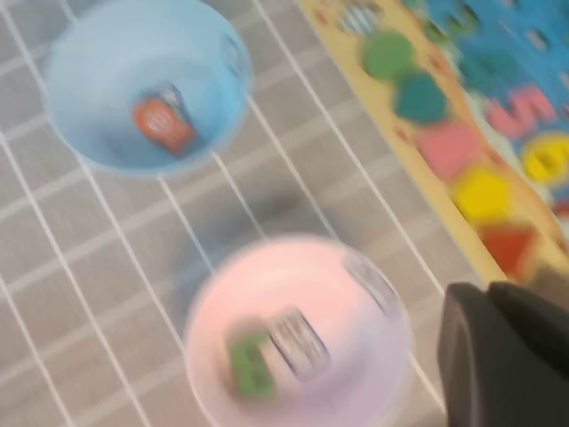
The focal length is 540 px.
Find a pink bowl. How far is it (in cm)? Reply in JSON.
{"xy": [293, 294], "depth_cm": 33.9}
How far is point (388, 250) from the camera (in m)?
0.35
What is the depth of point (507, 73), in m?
0.37
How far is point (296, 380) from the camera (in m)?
0.32
